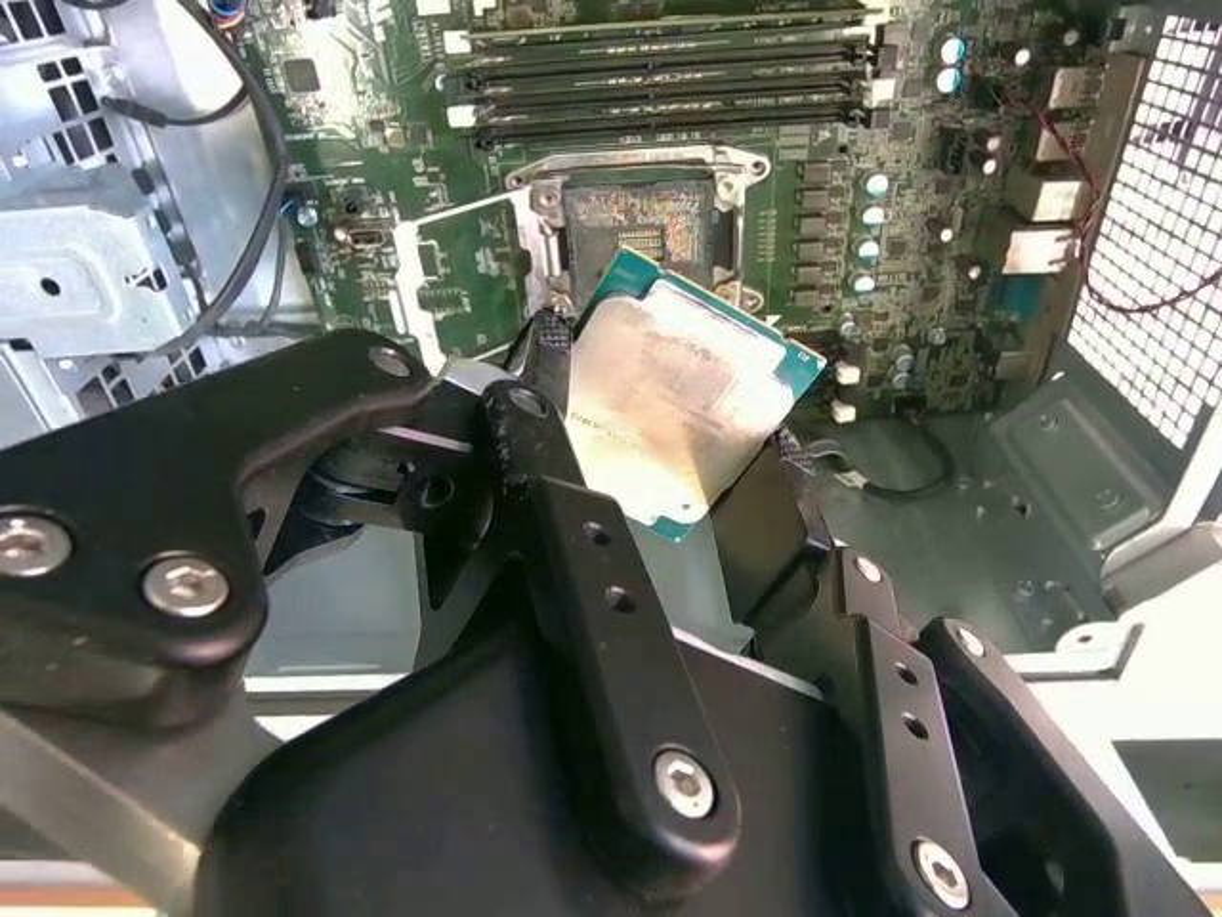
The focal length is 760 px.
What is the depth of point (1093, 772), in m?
0.092
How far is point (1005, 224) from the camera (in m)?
0.286
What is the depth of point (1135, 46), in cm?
24.1
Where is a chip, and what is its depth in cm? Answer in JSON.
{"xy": [298, 67], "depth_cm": 27.5}
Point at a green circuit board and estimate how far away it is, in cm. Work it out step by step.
Location: (787, 151)
Endpoints: (298, 207), (1005, 207)
Span in the image = 1005 − 298 = 707 px
Actual span ≈ 28.2 cm
Distance = focal length × actual span / span in the image = 760 × 28.2 / 707 = 30.3 cm
